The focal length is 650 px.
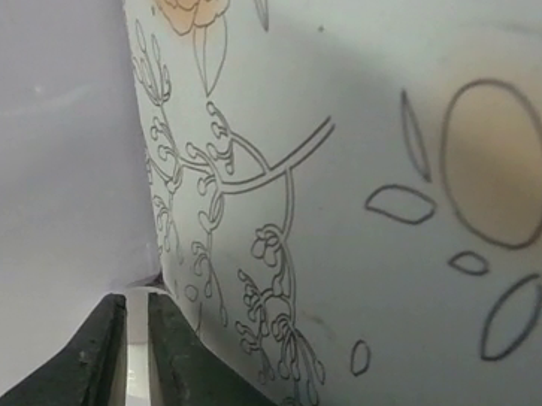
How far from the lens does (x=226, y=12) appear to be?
0.281 feet

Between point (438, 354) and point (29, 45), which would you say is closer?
point (438, 354)

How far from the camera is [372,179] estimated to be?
6.7 cm

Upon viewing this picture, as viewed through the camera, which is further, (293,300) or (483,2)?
(293,300)

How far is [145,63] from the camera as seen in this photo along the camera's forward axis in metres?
0.125

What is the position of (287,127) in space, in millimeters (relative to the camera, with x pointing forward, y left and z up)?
(80, -2, 9)

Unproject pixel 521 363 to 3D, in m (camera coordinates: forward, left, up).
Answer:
(0.055, -0.019, -0.013)

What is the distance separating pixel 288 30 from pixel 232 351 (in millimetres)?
73

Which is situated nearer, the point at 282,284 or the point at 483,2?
the point at 483,2

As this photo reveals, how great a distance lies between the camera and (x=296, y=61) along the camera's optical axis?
7.4cm

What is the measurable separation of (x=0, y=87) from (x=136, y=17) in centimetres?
3.1

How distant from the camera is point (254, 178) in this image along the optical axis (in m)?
0.093

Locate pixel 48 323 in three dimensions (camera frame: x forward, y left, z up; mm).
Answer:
(156, 56, -31)

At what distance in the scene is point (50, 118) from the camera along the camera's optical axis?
0.133 m

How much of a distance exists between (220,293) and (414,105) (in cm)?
7.3

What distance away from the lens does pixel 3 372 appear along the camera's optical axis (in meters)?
0.156

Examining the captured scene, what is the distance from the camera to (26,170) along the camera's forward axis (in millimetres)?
135

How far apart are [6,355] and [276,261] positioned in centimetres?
9.6

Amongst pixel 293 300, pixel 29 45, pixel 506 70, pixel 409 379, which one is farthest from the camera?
pixel 29 45

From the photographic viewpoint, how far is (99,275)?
15.8cm

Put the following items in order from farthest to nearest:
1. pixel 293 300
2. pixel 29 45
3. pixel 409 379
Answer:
pixel 29 45, pixel 293 300, pixel 409 379

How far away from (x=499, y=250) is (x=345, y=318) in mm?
29
